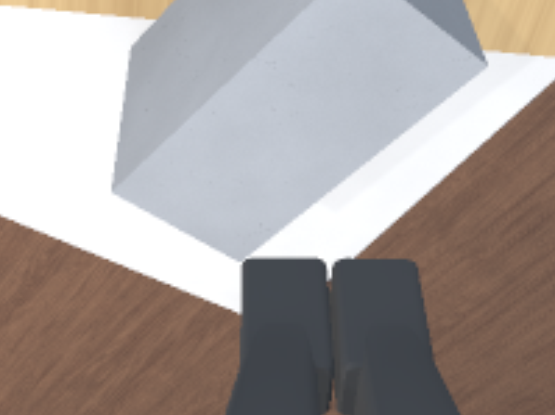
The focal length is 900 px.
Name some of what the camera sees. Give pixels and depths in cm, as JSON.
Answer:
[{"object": "block", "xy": [291, 59], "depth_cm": 24.9}]

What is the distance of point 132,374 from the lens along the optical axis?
2.092 metres

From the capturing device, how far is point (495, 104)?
0.371 metres

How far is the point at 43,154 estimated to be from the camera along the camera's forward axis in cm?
37.9

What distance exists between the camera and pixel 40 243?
5.788 ft

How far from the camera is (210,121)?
264 mm
